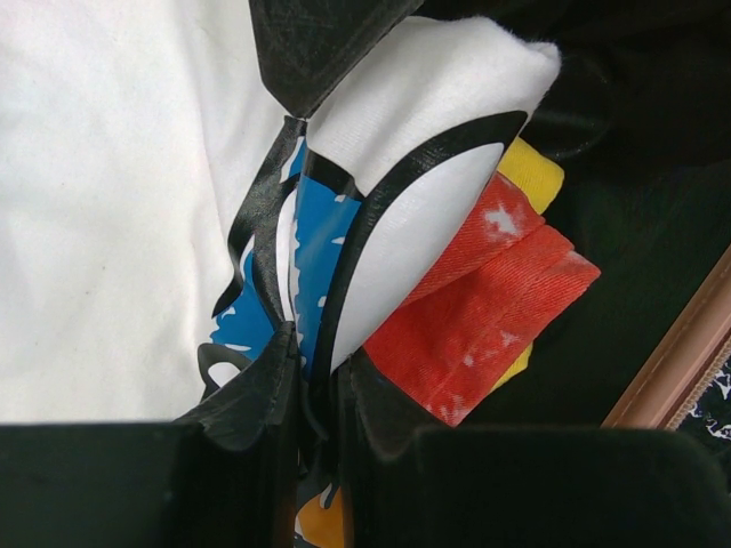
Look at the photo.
Is the spot at <704, 420> set back farther from the camera than the spot at <394, 47>? True or false? True.
Please compute the straight-line distance between the spot at <648, 200> and the spot at <511, 55>. (Unit: m) A rough figure will do. Just the number. 0.14
How far from the camera would you say the spot at <406, 196> is, in m? A rough figure will do. Just the number. 0.10
Could you check if the spot at <648, 200> is closer to the camera than 0.1 m? True or false? False.
What's the depth to the spot at <511, 55>, in m? A rough figure will do. Just the number. 0.10
What distance is there between the spot at <394, 47> and the spot at <350, 150>, in m? A rough figure will do. Just the number. 0.02
distance from the spot at <265, 27> to the spot at <704, 420>, in m? A rough figure will do. Just the number. 0.31
What distance separates the spot at <265, 27> from the camera, in m? A rough figure will do. Just the number. 0.10
